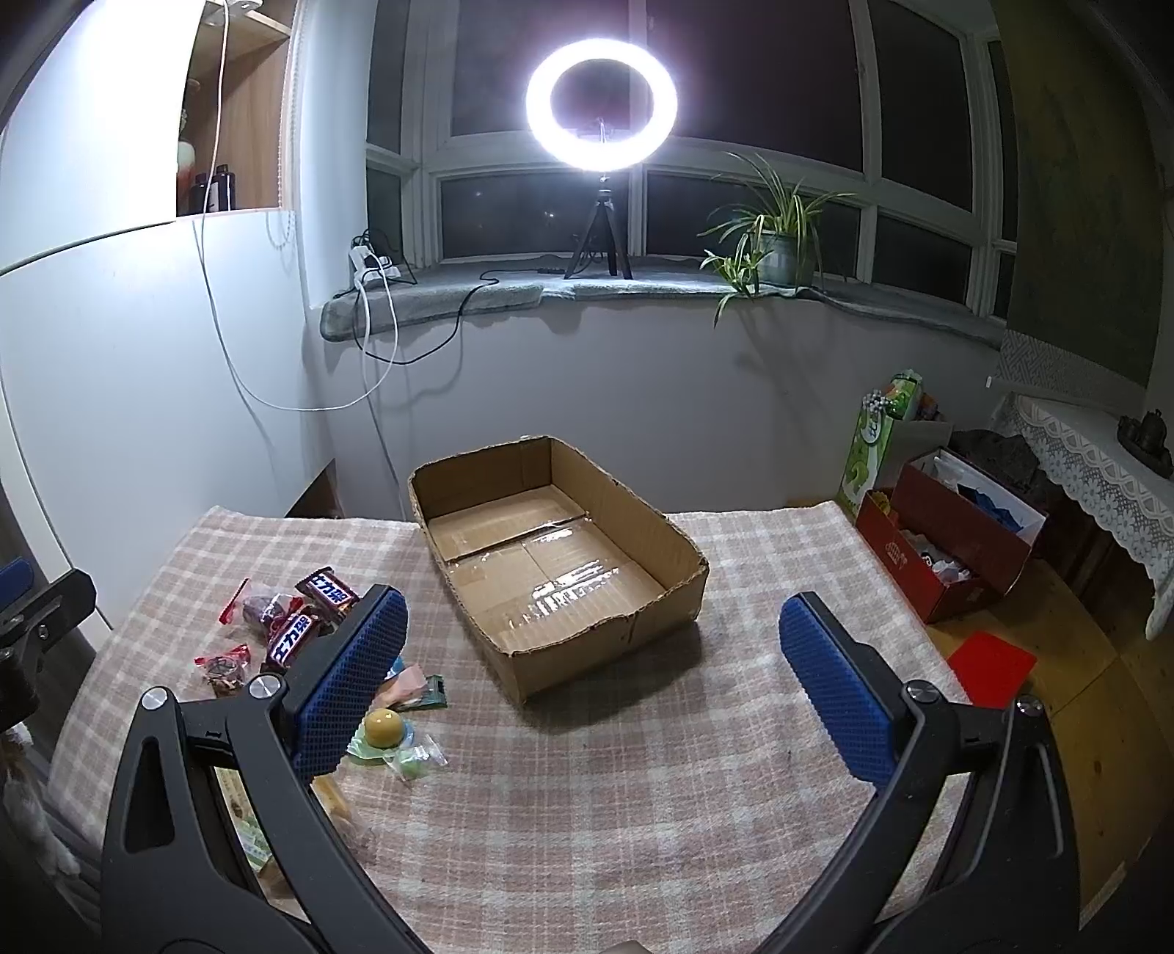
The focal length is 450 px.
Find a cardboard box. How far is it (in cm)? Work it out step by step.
Position in the image: (560, 568)
Endpoints: (453, 594), (643, 502)
Span in the image = √((643 - 453)² + (594 - 502)²) = 211 px
Actual span ≈ 18.2 cm
Distance from the camera = focal length · actual span / span in the image = 450 · 18.2 / 211 = 38.8 cm
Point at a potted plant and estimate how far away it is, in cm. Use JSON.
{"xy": [780, 216], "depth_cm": 64.7}
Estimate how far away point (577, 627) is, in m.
0.33
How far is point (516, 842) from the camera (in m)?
0.18
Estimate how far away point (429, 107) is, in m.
1.06
